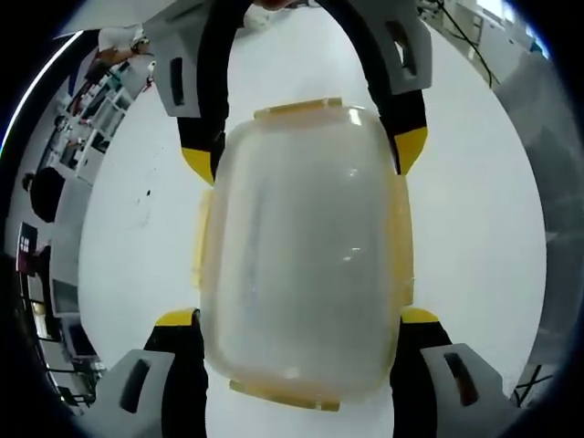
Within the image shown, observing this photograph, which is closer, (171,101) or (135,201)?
(171,101)

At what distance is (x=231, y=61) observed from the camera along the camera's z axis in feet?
1.011

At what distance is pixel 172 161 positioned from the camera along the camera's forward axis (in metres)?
0.249

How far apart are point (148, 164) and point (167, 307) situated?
0.855 ft

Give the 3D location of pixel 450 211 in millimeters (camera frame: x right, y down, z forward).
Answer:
(140, -8, 136)

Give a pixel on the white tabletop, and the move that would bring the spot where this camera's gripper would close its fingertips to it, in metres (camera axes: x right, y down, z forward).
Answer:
(138, 255), offset (-0.245, 0.006, 0.099)

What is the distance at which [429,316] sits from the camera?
0.073 metres

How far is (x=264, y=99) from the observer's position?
0.229 metres

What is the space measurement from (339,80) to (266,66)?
148 mm

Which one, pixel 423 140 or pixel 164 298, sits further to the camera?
pixel 164 298

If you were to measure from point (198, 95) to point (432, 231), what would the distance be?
0.189 metres

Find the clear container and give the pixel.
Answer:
[305, 251]

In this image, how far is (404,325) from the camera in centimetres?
7.1

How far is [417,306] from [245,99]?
0.325 metres

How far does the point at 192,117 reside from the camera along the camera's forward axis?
80mm

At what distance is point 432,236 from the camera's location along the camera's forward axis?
0.136 metres

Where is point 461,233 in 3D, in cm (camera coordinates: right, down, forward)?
(14.8, 1.2, 12.8)

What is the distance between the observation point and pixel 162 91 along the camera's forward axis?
66 millimetres
